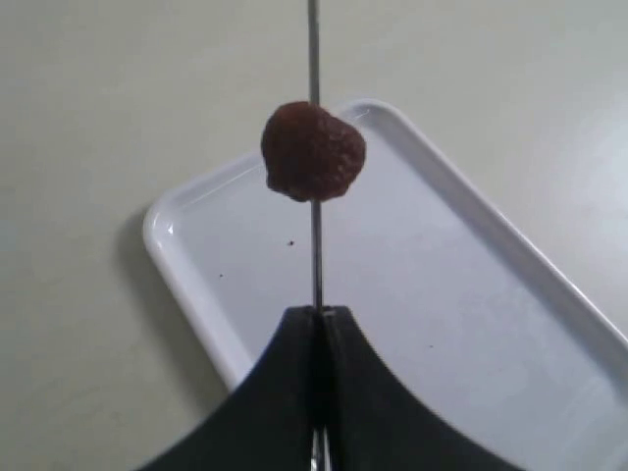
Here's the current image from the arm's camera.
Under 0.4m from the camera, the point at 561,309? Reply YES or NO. YES
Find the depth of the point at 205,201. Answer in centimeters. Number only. 30.3
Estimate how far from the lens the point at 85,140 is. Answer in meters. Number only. 0.322
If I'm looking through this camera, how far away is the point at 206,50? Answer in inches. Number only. 14.7
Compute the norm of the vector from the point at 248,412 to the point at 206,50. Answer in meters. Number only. 0.346
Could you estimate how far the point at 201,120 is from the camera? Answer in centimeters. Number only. 33.8
